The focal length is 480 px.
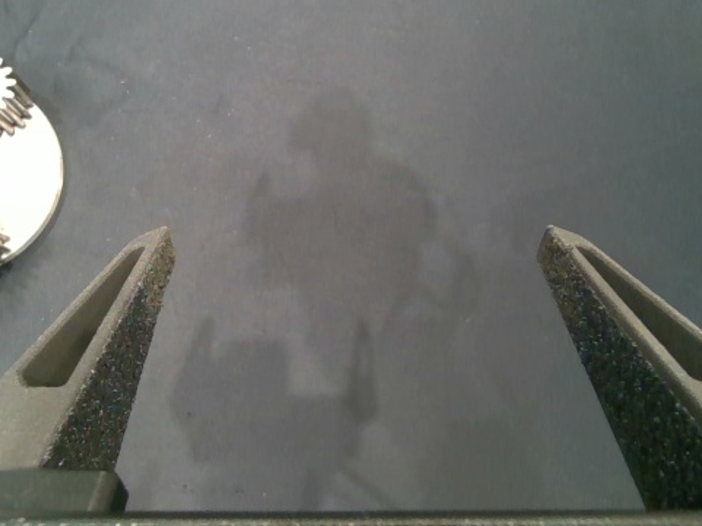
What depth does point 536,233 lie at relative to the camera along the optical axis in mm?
366

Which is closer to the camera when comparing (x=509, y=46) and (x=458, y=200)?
(x=458, y=200)

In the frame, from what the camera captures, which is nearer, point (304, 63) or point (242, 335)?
point (242, 335)

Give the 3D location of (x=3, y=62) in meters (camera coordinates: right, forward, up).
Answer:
(-0.235, 0.301, 0.136)

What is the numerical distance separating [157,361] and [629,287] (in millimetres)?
273

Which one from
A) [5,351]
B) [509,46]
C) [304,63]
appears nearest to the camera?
[5,351]

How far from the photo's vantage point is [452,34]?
0.376 m

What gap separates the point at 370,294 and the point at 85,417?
0.264 m

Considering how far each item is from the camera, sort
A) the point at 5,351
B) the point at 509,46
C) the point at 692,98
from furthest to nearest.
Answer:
1. the point at 692,98
2. the point at 509,46
3. the point at 5,351

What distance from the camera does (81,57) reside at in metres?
0.313

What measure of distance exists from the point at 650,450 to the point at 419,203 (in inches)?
10.80

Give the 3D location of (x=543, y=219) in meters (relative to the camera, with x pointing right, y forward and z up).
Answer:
(0.144, 0.369, 0.032)

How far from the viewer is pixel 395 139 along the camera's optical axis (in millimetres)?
353

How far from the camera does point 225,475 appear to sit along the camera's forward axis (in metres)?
0.296

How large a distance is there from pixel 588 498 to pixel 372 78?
1.116 feet

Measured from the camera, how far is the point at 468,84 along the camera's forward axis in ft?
1.223

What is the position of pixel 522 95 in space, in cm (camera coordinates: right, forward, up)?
(13.3, 38.1, 13.1)

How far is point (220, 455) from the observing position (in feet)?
0.974

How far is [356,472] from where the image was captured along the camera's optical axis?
31.4 centimetres

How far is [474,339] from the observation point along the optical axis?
1.130 feet

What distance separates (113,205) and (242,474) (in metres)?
0.195

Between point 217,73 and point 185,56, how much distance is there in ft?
0.085

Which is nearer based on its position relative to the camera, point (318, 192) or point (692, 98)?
point (318, 192)
